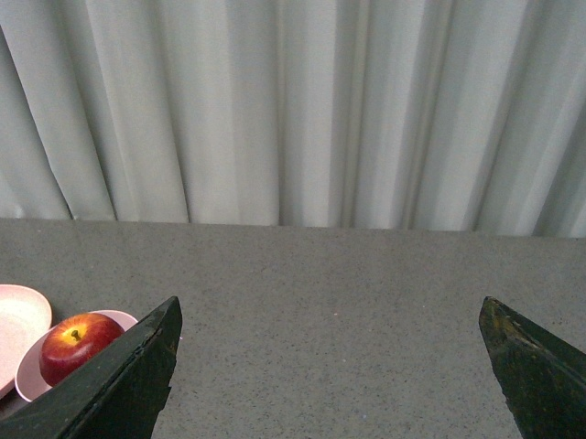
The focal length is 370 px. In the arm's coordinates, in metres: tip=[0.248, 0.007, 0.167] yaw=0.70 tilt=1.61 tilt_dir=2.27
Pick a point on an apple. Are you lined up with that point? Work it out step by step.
Apple: pixel (76, 343)
Where the gripper would land if lowered vertically: below the image
Error right in the image ≈ -0.218 m
Error up in the image ≈ 0.174 m
Image right, in the arm's axes = (cos(yaw), sin(yaw)) = (cos(0.70), sin(0.70)) = (0.765, 0.644)
Image up, in the arm's axes = (-sin(yaw), cos(yaw)) = (-0.644, 0.765)
Move = error right · image right + error up · image up = -0.218 · (0.765, 0.644) + 0.174 · (-0.644, 0.765) = (-0.279, -0.007) m
New position = tip + move = (0.248, 0.007) + (-0.279, -0.007) = (-0.031, 0.000) m
Distance to move = √((-0.279)² + (-0.007)²) = 0.279 m
Lined up (within 0.02 m)? 0.279 ≥ 0.02, so no
